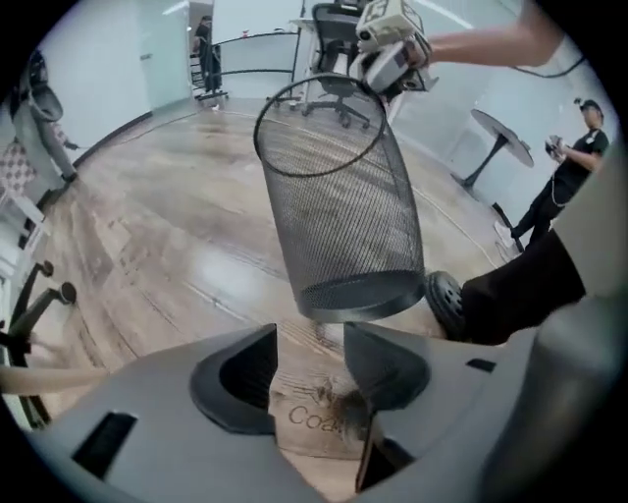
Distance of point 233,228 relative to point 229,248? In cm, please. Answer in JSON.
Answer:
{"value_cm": 5.6}
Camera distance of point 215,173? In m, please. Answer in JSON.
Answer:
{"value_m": 0.428}
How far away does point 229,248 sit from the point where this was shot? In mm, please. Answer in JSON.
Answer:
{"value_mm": 304}
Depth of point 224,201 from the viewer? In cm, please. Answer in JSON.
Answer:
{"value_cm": 36.9}
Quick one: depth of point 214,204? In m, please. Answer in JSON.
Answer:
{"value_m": 0.358}
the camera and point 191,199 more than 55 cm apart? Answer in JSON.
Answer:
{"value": false}
